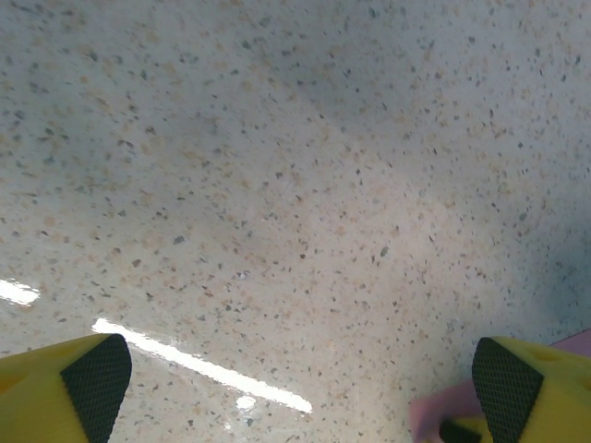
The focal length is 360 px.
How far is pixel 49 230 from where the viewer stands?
133 millimetres

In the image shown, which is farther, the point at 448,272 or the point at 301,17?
the point at 448,272

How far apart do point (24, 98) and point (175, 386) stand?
128 mm

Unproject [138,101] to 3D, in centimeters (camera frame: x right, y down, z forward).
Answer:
(-5.9, -4.4, 13.3)

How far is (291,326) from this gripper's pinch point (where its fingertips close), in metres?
0.077

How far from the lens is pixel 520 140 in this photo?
184 mm

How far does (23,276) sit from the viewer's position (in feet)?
0.439

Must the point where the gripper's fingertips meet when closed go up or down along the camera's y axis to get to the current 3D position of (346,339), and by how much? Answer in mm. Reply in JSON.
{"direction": "down", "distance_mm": 25}

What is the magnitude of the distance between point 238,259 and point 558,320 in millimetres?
201

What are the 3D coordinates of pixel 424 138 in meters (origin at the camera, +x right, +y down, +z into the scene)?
(0.061, -0.039, 0.168)

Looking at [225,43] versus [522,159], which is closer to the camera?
[225,43]

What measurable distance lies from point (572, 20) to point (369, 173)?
0.429ft

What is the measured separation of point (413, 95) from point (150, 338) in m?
0.157

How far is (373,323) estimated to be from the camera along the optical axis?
18.1 cm

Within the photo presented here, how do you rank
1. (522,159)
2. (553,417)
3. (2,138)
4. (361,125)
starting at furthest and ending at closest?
(522,159) → (361,125) → (2,138) → (553,417)

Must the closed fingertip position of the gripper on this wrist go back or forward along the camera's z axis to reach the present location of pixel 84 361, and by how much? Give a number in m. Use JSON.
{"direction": "back", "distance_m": 0.017}

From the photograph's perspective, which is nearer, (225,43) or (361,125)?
(225,43)

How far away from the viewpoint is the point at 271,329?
0.545 feet

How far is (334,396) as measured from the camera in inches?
7.23

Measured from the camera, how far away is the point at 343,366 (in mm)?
181

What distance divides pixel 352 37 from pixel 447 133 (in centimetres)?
6.4

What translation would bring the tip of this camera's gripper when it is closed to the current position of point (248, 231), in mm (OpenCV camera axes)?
(-21, -30, 61)

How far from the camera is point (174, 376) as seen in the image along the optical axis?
6.21 inches

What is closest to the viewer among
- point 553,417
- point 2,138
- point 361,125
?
point 553,417

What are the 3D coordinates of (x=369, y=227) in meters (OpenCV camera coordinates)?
(0.035, 0.003, 0.170)

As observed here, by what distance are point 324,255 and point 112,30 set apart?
0.397 feet

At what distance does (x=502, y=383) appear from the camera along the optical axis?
0.264 feet
